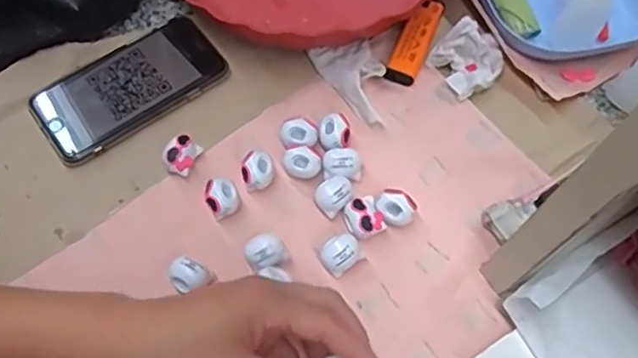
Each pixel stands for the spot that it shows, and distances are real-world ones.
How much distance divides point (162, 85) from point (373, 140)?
0.159 m

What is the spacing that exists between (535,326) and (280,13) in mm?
293

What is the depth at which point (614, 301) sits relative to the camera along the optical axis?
1.269ft

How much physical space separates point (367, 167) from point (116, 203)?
173 millimetres

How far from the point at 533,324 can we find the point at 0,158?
14.54 inches

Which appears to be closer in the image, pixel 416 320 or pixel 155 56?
pixel 416 320

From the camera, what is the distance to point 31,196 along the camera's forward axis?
41.4 cm

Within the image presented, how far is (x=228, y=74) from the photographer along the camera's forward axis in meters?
0.457

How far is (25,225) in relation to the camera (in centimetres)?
40.4

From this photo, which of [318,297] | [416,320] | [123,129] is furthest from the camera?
[123,129]

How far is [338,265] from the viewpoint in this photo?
0.385 m

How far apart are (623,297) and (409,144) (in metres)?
0.163

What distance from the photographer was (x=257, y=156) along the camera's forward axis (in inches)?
16.04

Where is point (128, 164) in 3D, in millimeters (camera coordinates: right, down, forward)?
(-133, -10, 421)

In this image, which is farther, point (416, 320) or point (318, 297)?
point (416, 320)

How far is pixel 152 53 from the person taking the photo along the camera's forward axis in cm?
45.5

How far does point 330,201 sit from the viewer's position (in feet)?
1.325

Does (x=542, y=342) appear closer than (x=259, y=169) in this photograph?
Yes

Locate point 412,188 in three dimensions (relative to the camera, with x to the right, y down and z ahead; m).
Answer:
(0.063, 0.006, 0.425)

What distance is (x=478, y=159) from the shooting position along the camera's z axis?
1.443 feet

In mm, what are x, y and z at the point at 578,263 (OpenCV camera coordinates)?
(146, 48, 360)

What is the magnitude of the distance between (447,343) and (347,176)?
0.122m

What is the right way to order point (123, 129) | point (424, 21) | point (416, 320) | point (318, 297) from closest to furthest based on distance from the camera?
point (318, 297) < point (416, 320) < point (123, 129) < point (424, 21)
